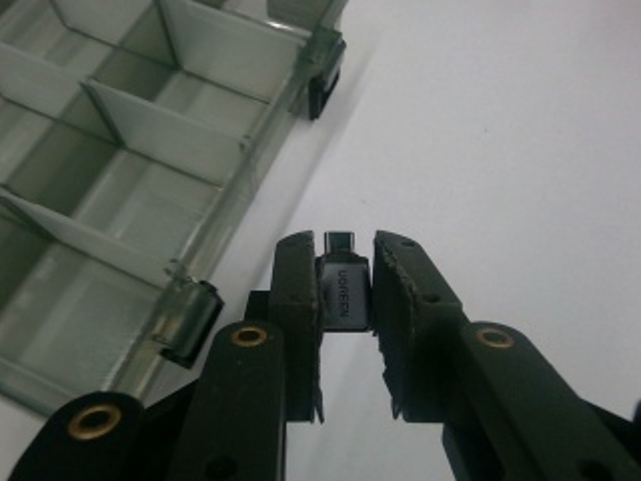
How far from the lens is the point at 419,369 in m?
0.07

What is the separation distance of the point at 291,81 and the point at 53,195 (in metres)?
0.10

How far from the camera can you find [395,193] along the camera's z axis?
0.633ft

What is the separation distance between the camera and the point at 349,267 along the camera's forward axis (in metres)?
0.09

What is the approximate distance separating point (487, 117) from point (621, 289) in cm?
9.7

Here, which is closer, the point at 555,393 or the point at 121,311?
the point at 555,393

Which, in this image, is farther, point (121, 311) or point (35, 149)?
point (121, 311)

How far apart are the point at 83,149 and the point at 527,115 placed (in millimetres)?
201

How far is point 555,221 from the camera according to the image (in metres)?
0.19

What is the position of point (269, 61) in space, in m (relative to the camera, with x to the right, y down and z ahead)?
(-0.021, -0.074, 0.178)

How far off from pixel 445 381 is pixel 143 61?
0.571ft

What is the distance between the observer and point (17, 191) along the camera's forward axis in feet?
0.45

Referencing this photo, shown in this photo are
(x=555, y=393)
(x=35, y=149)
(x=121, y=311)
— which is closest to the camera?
(x=555, y=393)

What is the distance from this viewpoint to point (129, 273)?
16.6 centimetres

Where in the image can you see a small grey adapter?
[343,291]

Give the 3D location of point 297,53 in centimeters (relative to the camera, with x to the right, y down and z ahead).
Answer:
(-0.9, -7.3, 16.8)

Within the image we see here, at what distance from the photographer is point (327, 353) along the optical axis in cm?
16.5

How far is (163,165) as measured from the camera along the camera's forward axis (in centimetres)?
18.5
